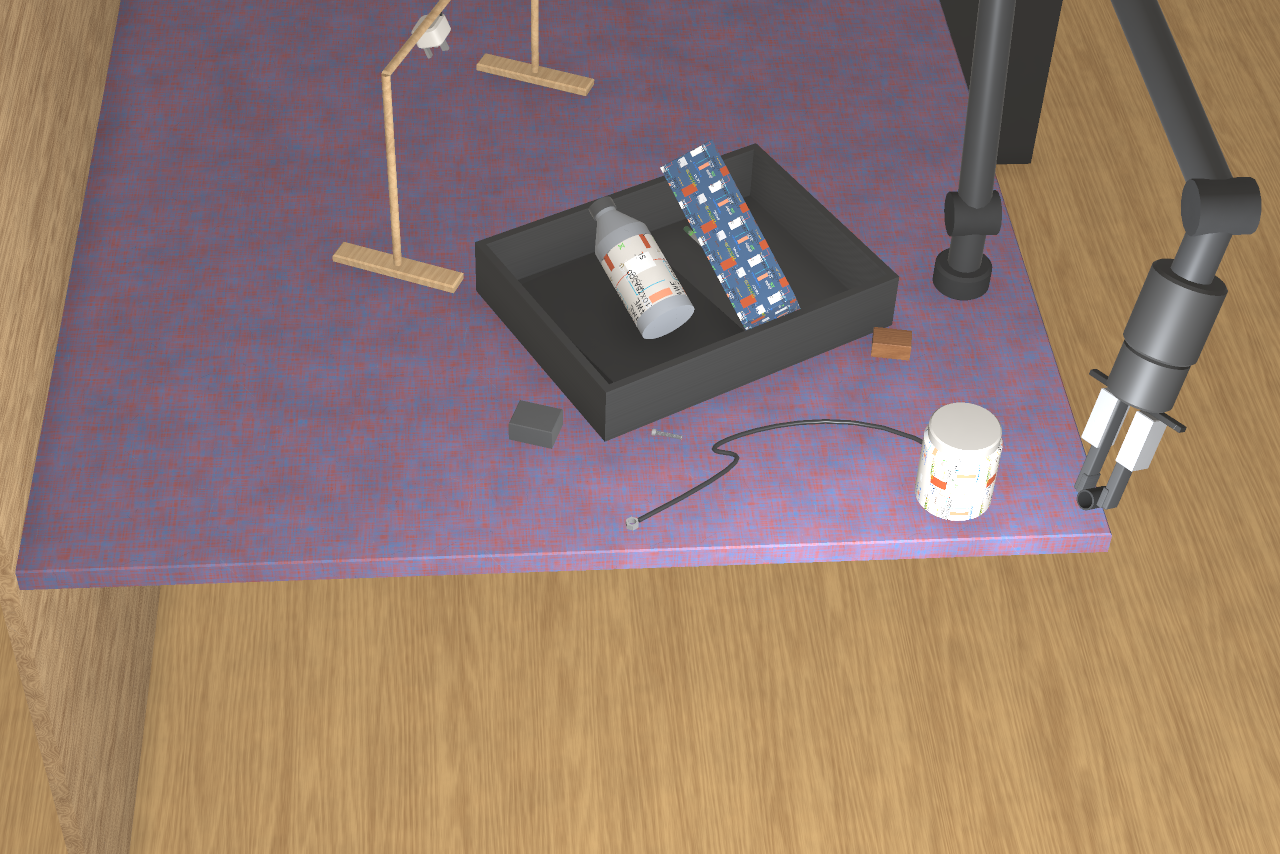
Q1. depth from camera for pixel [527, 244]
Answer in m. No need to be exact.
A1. 2.5 m

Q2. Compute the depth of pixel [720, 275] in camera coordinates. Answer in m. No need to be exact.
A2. 2.4 m

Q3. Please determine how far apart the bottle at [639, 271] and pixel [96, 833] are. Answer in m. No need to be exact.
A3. 1.0 m

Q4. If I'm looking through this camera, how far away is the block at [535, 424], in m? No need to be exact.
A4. 2.3 m

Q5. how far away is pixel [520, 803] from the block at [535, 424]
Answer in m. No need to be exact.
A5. 0.8 m

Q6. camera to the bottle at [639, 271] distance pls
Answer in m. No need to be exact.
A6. 2.4 m

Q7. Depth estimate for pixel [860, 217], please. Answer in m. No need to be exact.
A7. 2.7 m

